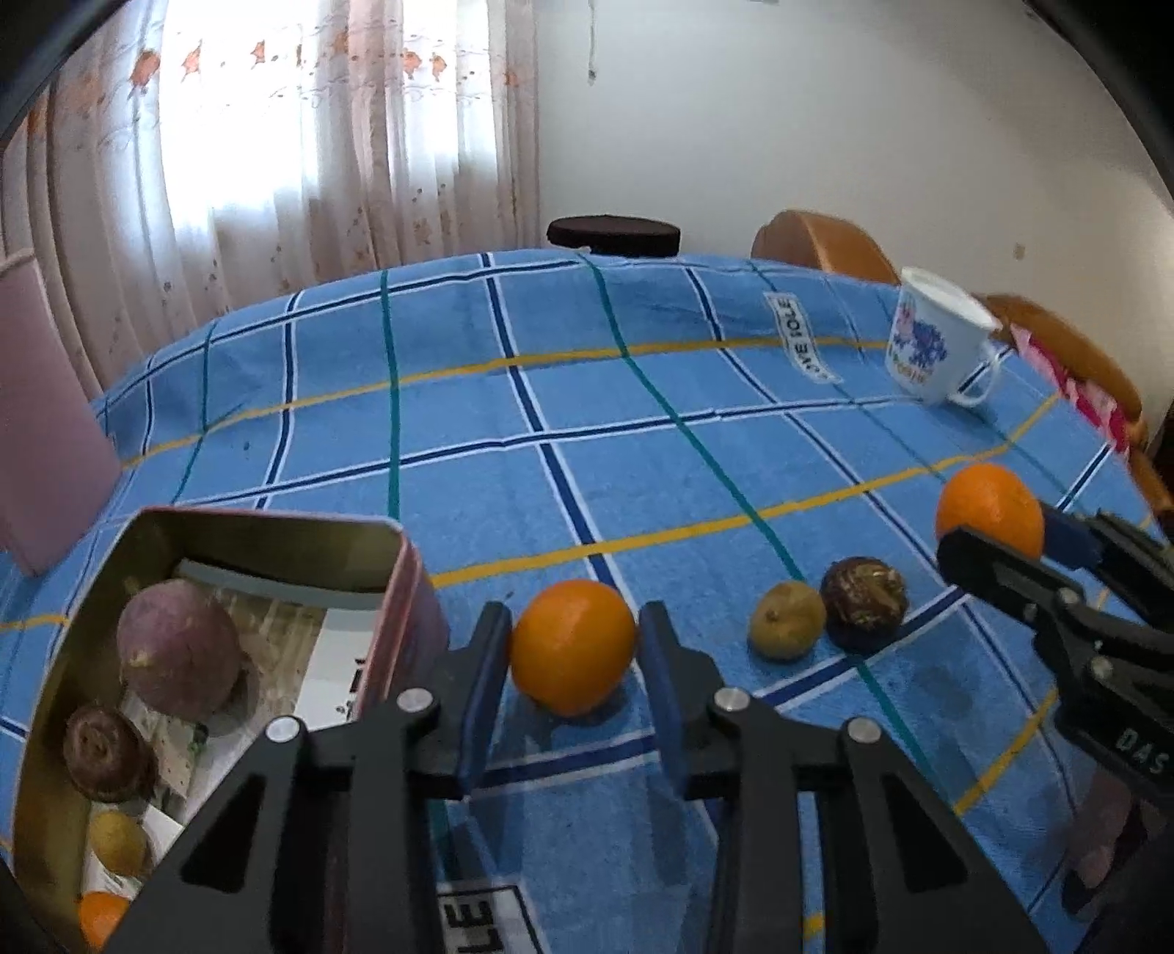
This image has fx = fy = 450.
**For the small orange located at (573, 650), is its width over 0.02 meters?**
yes

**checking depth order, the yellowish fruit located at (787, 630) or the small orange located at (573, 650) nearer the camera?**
small orange

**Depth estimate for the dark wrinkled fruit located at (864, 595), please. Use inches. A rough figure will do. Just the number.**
5

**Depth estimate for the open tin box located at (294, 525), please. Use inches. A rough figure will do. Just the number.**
5

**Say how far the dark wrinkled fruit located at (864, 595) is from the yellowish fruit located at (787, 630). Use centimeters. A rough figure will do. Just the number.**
4

